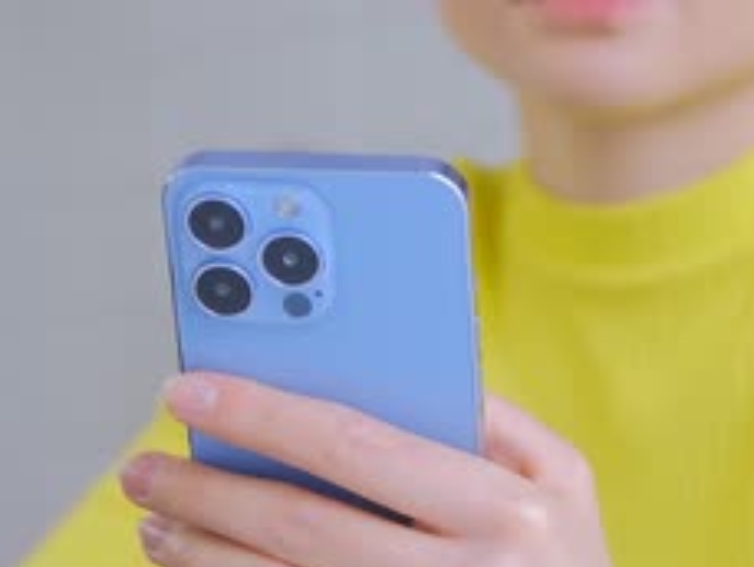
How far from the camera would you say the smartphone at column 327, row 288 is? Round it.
0.94 m.
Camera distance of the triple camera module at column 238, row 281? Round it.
0.95 m.
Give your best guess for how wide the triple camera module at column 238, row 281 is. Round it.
0.04 m.
